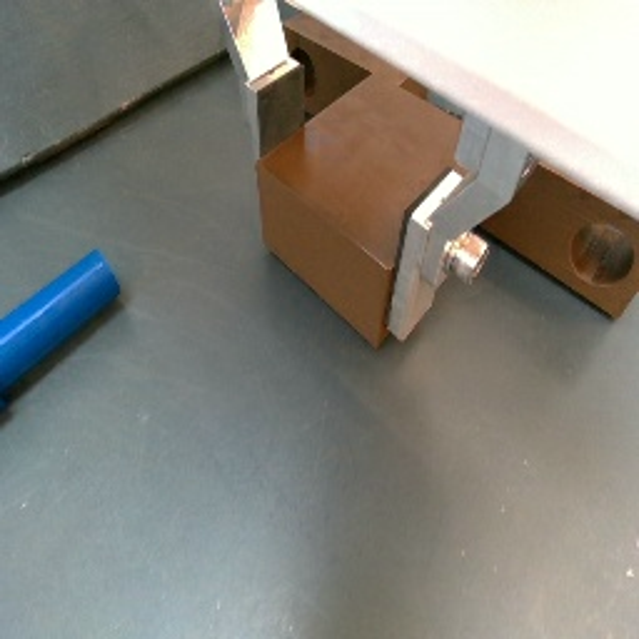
(1) For this image, determine the depth of the surface at (278,502). Report lengths in inches.
Solution: 4.5
(2) How far is the surface at (480,41) from the surface at (605,557)? Report lengths in inches.
Solution: 4.2
(3) Work out how far the surface at (208,460) is from the camera's viewpoint. Report lengths in inches.
Solution: 4.7
(4) How far does the surface at (208,460) sit from the surface at (193,600)? Report lengths in inches.
Solution: 1.2
(5) Find the real distance, not the image one, between the surface at (278,502) and the surface at (617,295). Report lengths in inches.
Solution: 5.5
